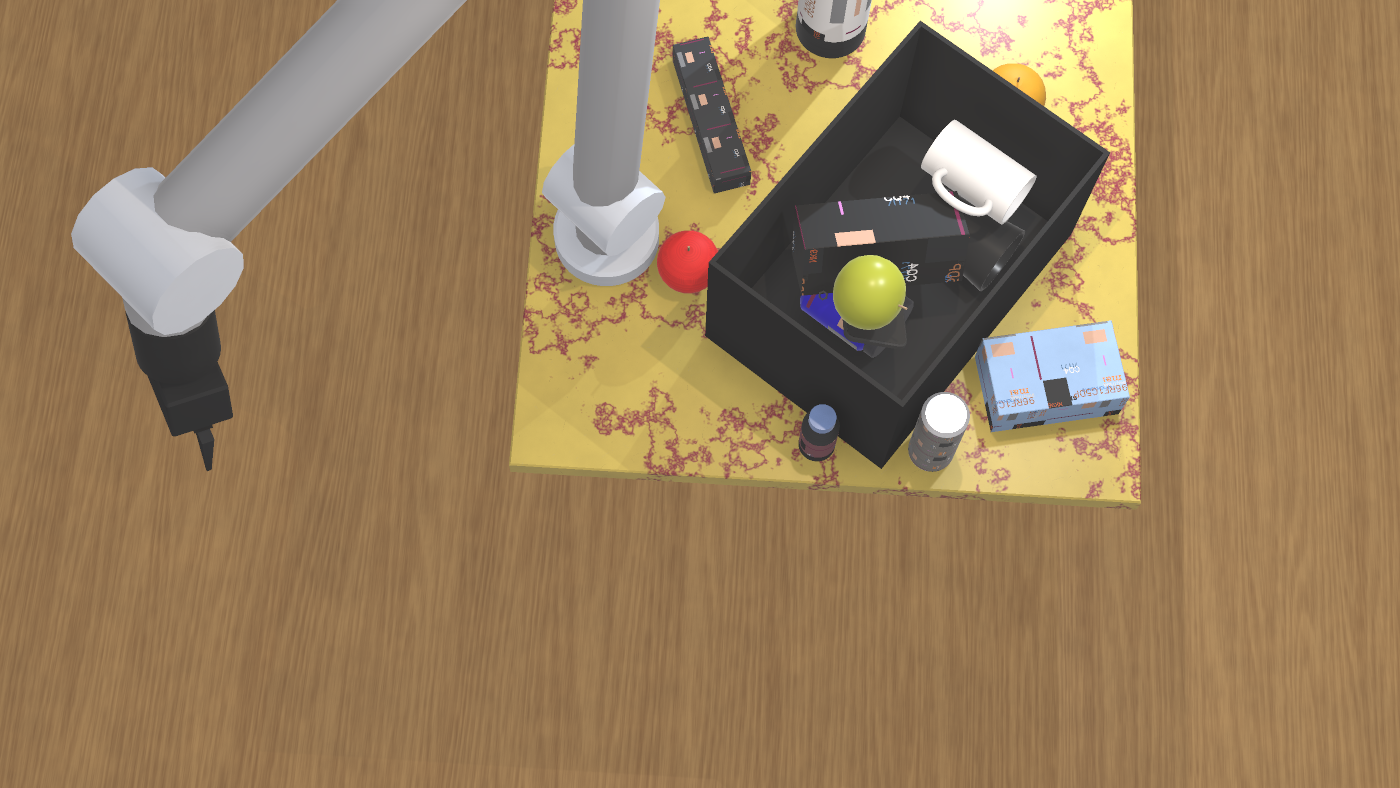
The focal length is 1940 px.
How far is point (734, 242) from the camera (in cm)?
209.7
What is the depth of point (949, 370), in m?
2.18
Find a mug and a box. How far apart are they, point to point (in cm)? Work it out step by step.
Mug: pixel (976, 174), depth ~ 217.4 cm
Box: pixel (882, 232), depth ~ 214.6 cm
Gap in the image plane ~ 12.7 cm
Depth gap = 217.4 - 214.6 = 2.8 cm
Straight-line distance = sqrt(gap in the image plane**2 + depth gap**2) = sqrt(12.7**2 + 2.8**2) = 13.0 cm
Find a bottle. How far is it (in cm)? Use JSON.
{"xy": [819, 433], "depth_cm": 216.4}
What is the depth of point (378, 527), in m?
3.10
